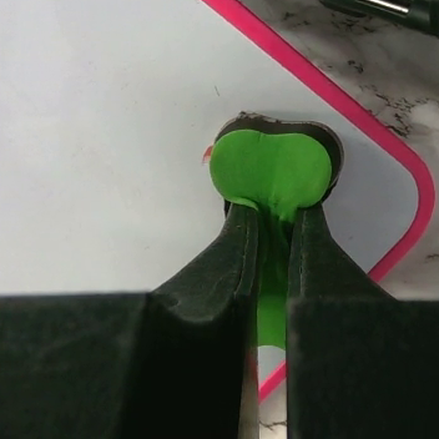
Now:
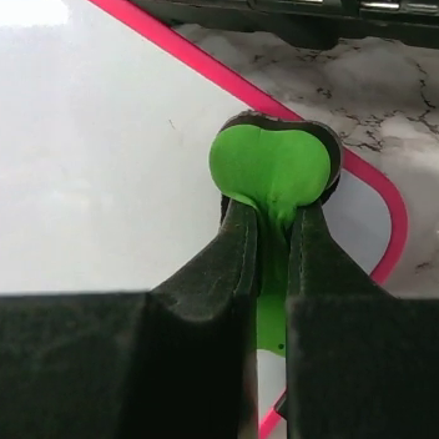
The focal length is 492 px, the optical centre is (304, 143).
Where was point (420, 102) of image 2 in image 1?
out of view
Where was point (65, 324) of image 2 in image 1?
on the gripper
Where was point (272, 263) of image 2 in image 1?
on the gripper
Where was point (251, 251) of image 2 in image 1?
on the gripper
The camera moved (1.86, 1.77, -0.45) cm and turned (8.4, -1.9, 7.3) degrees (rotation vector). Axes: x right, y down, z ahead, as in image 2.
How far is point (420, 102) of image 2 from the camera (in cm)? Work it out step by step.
Same point in image 1: out of view, so can't triangulate
Estimated depth ≈ 20.1 cm
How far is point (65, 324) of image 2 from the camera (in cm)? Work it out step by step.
Same point in image 1: it moves with the camera, so can't triangulate
Estimated depth ≈ 3.2 cm
